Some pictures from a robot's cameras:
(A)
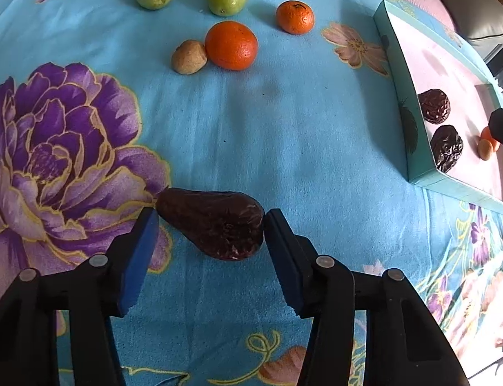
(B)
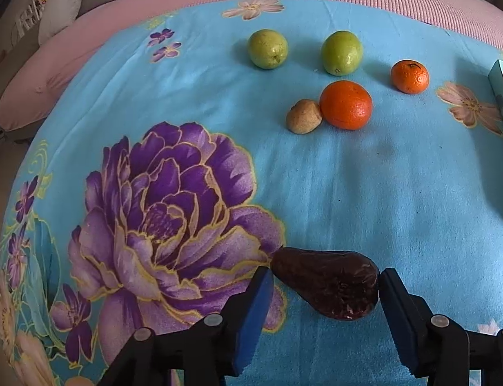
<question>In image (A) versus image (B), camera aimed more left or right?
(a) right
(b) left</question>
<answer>(a)</answer>
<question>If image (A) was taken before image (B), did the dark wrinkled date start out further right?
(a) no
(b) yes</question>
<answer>(a)</answer>
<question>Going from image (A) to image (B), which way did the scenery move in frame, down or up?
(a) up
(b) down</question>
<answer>(b)</answer>
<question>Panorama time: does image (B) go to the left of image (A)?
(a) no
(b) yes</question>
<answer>(b)</answer>
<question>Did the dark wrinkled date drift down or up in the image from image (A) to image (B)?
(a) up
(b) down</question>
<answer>(b)</answer>
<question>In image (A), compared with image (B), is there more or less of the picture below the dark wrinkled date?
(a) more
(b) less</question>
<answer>(a)</answer>
